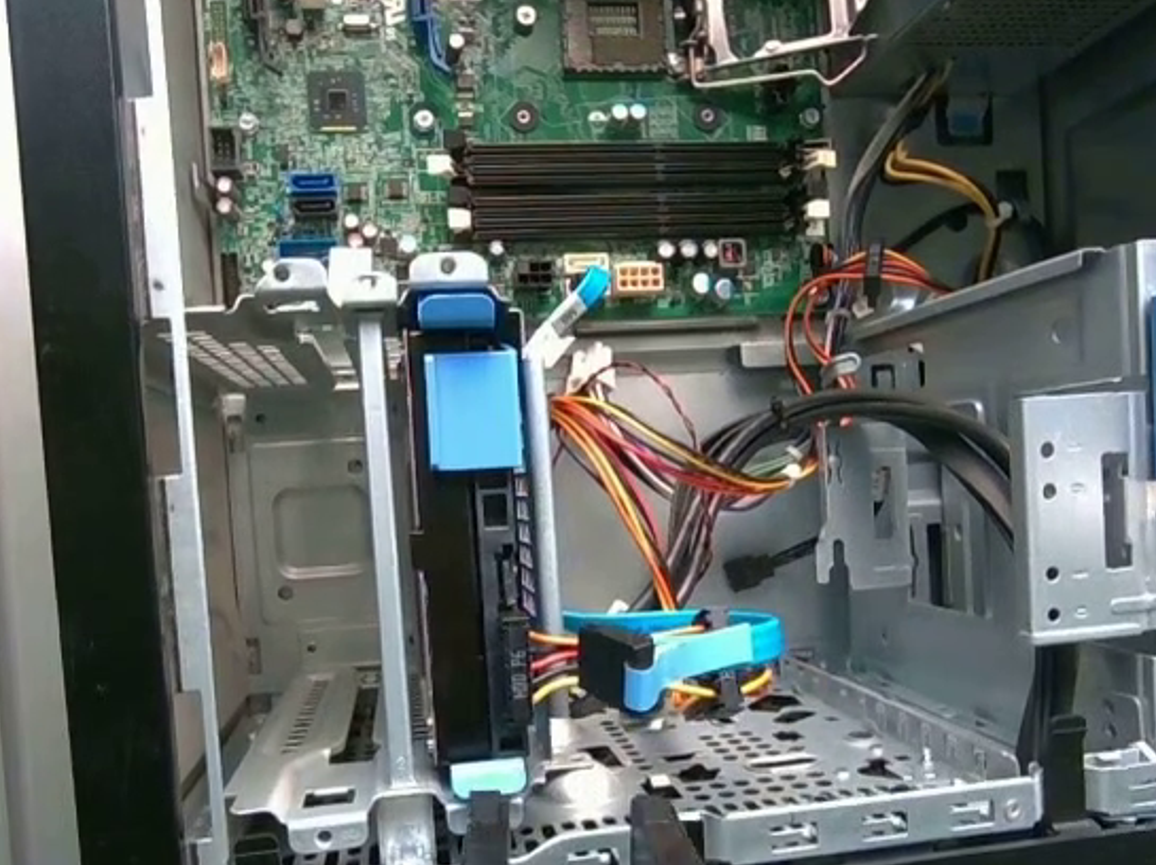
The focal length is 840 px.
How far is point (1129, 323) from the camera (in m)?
0.206
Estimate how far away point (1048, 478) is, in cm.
20.1
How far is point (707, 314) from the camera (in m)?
0.342
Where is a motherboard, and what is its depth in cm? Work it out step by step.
Pixel: (524, 128)
Edges: (211, 156), (798, 156)
Span in the image = 798 - 211 = 587 px
Real span ≈ 22.6 cm
Depth = focal length * real span / span in the image = 840 * 22.6 / 587 = 32.3 cm
